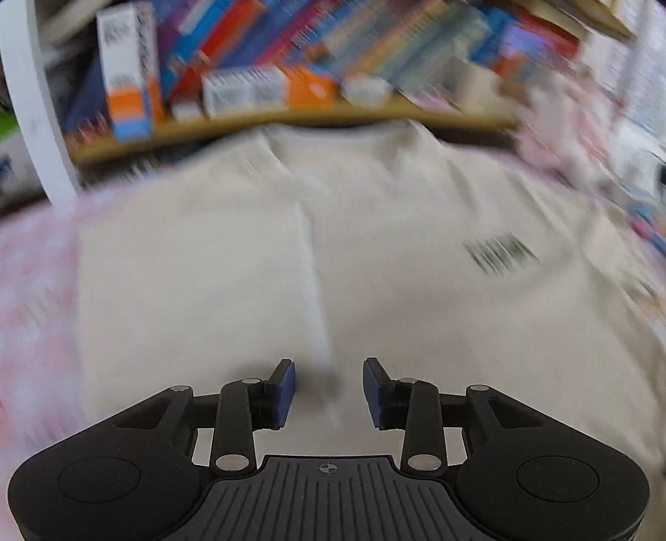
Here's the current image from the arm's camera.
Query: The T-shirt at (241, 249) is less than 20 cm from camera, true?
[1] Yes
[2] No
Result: 2
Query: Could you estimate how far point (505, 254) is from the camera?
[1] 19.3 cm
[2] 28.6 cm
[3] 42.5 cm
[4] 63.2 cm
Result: 2
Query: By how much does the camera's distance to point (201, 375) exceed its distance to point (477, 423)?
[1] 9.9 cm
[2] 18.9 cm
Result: 1
